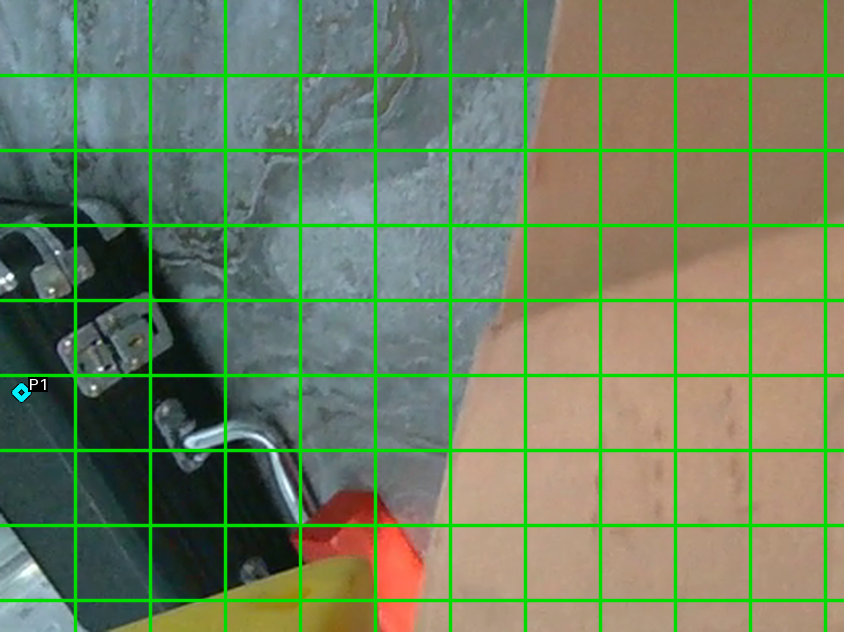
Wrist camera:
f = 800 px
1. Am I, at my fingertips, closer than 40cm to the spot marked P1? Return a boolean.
True
